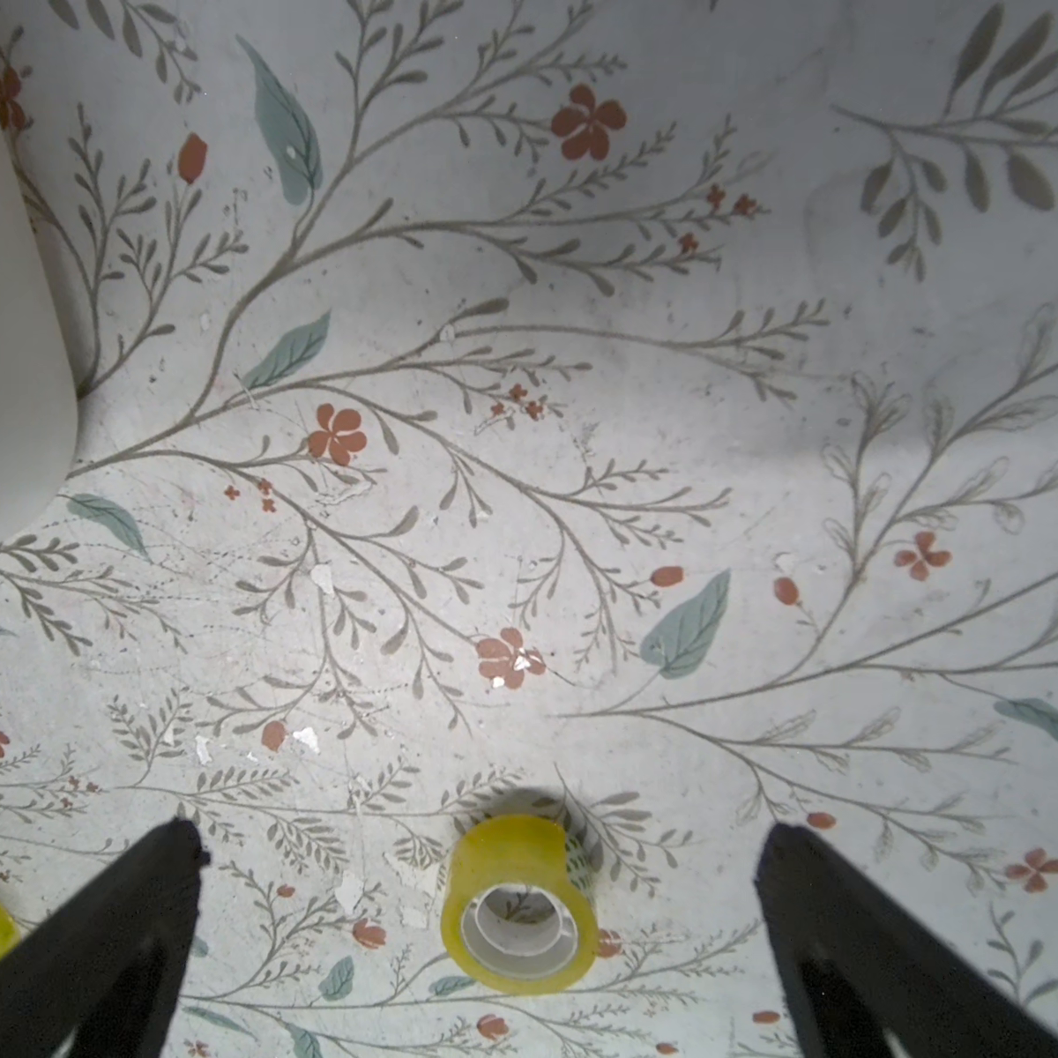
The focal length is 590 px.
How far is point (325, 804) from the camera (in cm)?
19.6
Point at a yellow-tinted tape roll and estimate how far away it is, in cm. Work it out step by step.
Pixel: (526, 953)
Edge pixels: (444, 905), (590, 905)
Span in the image = 590 - 444 = 146 px
Physical span ~ 4.3 cm
Distance = focal length * physical span / span in the image = 590 * 4.3 / 146 = 17.4 cm
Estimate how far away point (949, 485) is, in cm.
14.7
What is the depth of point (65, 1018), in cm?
6.6
